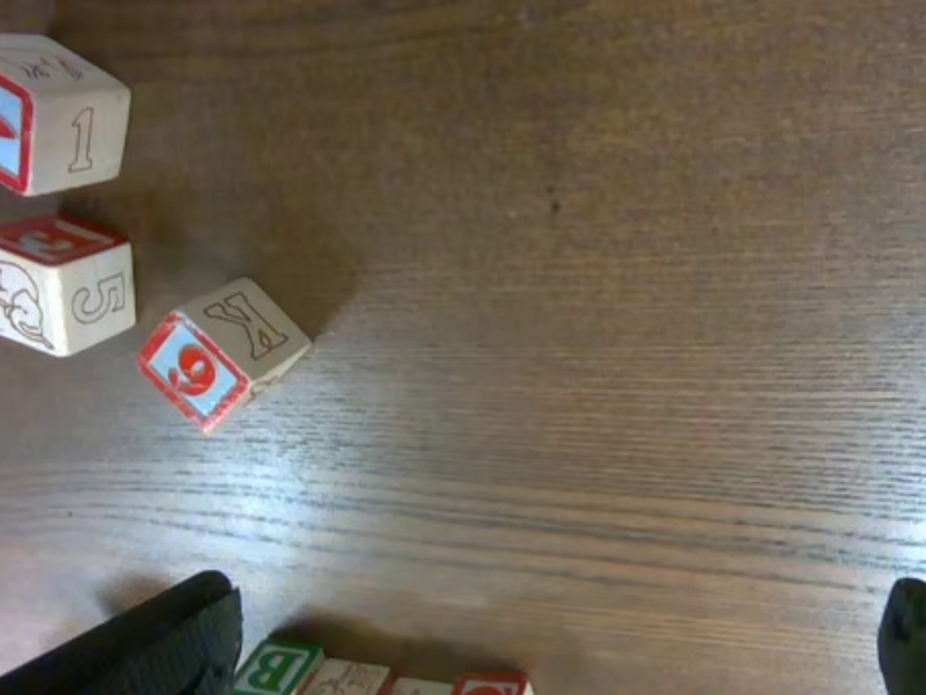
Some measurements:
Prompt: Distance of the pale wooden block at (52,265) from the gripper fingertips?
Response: 18.3 cm

